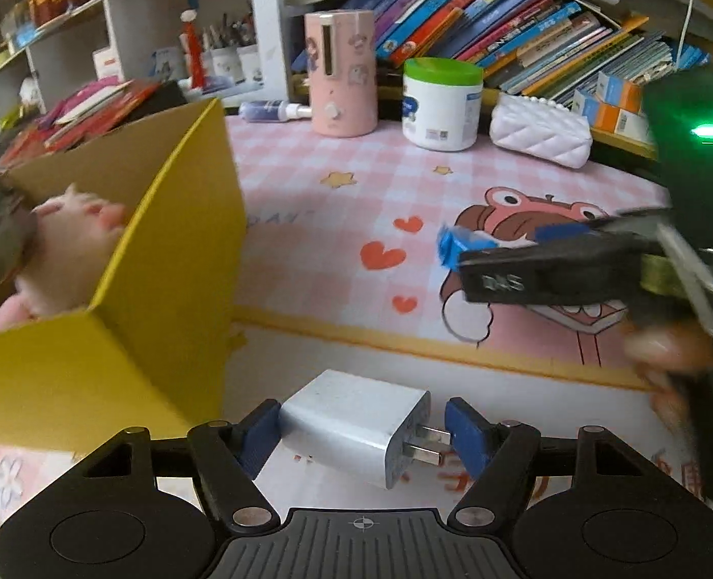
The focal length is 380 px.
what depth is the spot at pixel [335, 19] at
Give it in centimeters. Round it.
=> Roughly 34 cm.
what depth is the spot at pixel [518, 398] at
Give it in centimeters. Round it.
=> Roughly 20 cm.
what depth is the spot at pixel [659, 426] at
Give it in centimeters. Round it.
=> Roughly 17 cm.
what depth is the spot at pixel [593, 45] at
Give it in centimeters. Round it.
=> Roughly 38 cm.
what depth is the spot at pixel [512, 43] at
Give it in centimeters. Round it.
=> Roughly 43 cm.
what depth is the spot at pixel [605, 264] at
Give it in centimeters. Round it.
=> Roughly 12 cm.
